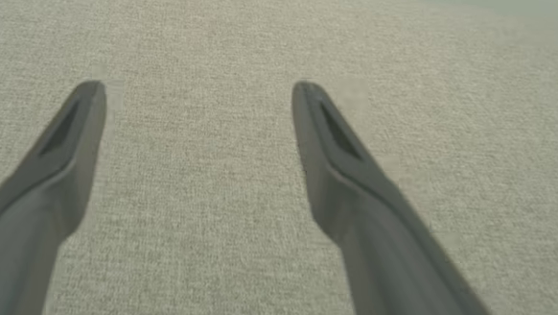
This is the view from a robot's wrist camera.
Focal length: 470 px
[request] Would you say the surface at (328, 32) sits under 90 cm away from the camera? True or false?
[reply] True
